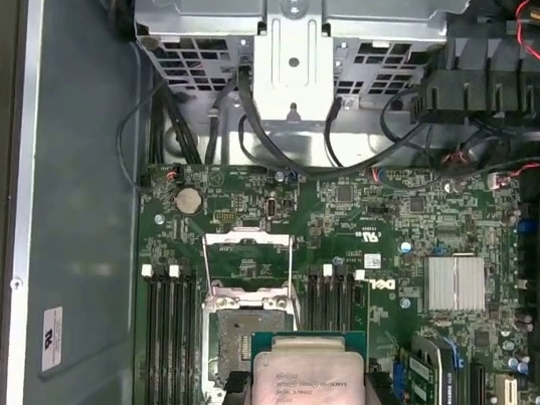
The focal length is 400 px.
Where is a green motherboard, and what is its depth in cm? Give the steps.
Position in the image: (390, 260)
Endpoints: (135, 296), (516, 298)
Size in the image = sqrt((516 - 135)^2 + (298 - 296)^2) = 381 px
Actual size ≈ 30.0 cm
Distance from the camera = focal length * actual size / size in the image = 400 * 30.0 / 381 = 31.5 cm
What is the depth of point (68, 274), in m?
0.215
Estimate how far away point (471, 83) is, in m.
0.247
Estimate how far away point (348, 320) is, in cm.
30.8
